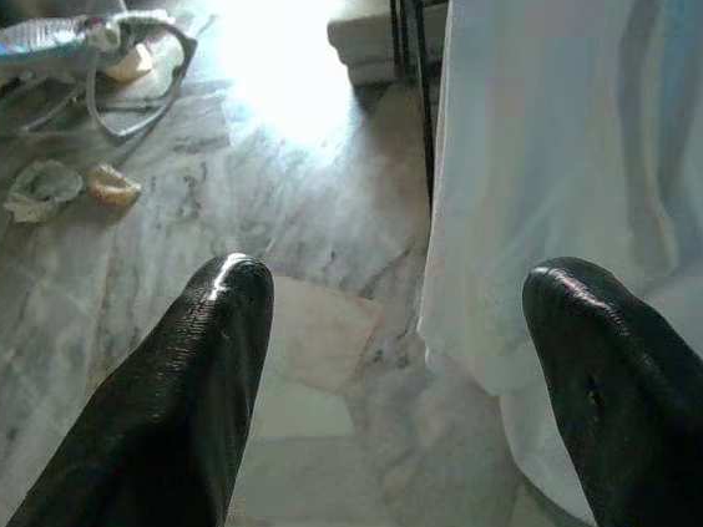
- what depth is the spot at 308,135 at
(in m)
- About 1.35 m.
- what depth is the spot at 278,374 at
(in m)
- About 0.88 m.
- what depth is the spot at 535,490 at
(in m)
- About 0.69 m.
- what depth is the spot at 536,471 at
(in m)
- About 0.66 m.
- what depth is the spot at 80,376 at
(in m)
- About 0.94 m.
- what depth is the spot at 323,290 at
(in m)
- About 0.98 m.
